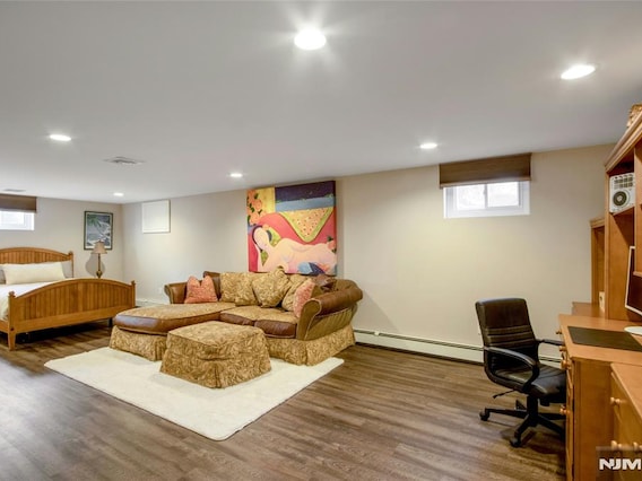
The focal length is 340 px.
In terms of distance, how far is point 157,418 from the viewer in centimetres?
272

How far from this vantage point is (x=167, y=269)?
6.89 meters

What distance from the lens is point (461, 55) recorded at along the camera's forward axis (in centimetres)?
176

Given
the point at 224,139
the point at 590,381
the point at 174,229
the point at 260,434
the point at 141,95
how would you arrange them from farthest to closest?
the point at 174,229 → the point at 224,139 → the point at 260,434 → the point at 141,95 → the point at 590,381

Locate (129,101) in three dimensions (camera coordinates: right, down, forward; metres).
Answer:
(-1.26, -0.92, 2.20)

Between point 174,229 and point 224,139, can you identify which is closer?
point 224,139

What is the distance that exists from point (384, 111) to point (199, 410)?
9.21 feet

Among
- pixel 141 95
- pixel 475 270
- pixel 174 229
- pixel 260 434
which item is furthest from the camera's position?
pixel 174 229

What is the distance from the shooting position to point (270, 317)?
423 centimetres

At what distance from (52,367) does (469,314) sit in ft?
15.9

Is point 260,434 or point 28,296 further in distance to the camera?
point 28,296

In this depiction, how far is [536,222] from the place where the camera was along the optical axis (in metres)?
3.75

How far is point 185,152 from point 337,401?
286 cm

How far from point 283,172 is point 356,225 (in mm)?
1248

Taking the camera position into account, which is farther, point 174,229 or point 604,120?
point 174,229

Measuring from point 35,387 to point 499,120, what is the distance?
4.86 meters

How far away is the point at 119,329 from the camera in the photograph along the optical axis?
4.44m

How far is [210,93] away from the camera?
6.94ft

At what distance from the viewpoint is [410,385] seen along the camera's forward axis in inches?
134

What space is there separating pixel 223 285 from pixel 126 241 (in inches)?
147

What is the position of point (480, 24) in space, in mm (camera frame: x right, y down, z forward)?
(685, -931, 1505)

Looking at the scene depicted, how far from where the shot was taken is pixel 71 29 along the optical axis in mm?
1439

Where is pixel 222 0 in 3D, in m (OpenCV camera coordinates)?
(-0.38, -0.91, 1.29)
